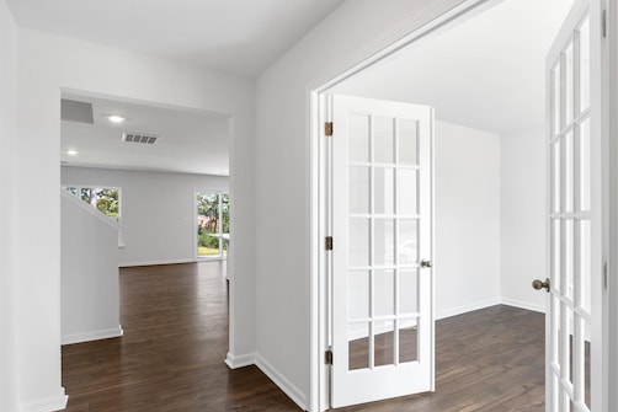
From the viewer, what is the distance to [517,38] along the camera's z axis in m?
2.47

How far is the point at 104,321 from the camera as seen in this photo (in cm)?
382

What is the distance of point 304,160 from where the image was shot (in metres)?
2.40

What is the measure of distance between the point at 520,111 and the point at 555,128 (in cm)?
293

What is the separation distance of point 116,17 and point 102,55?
460 millimetres

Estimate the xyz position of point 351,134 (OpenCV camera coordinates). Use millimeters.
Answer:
(290, -475, 2441)

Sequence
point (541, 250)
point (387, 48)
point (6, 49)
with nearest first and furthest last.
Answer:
1. point (387, 48)
2. point (6, 49)
3. point (541, 250)

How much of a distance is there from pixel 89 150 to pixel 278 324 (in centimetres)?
596

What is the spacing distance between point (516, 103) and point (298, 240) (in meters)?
3.02

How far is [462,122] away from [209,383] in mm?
4086

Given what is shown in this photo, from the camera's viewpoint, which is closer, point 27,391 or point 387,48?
point 387,48

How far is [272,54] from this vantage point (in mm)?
2751

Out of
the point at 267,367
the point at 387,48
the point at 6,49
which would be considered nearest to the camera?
the point at 387,48

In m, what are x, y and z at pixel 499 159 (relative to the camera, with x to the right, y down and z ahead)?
(2.74, -0.67, 5.10)

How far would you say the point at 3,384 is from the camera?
1.97 meters

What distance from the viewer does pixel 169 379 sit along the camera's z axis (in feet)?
9.16

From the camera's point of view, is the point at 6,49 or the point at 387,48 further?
the point at 6,49

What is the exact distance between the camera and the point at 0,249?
6.49 feet

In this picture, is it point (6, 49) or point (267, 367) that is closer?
point (6, 49)

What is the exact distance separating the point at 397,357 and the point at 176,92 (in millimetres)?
2586

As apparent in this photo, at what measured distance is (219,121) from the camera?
15.7 feet

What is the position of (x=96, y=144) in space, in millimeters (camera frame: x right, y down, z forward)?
(-3572, -1025, 6335)

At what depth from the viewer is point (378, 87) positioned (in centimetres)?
347
